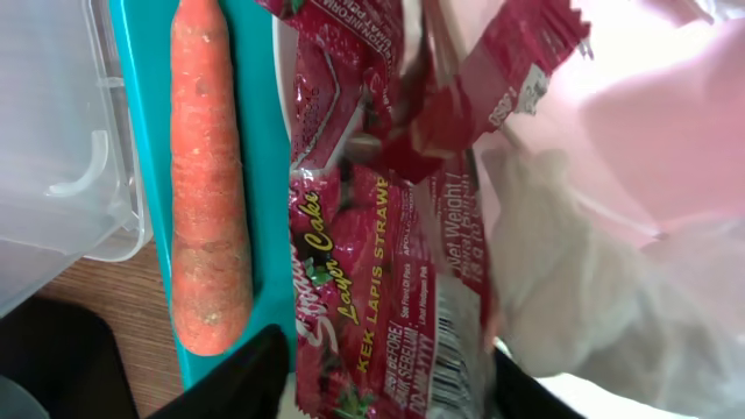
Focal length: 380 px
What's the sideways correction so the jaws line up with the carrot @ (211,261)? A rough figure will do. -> left 5 centimeters
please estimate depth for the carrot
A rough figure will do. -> approximately 13 centimeters
